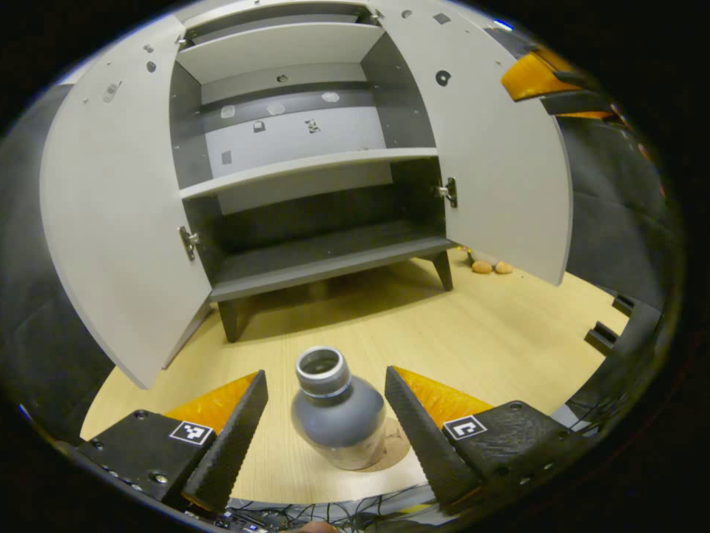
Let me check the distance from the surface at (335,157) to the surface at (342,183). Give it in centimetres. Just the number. 25
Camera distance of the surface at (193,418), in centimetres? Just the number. 7
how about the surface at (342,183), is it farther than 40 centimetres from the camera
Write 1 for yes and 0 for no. 1
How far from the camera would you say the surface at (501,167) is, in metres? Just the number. 0.23
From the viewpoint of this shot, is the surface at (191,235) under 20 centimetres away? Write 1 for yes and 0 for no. 0
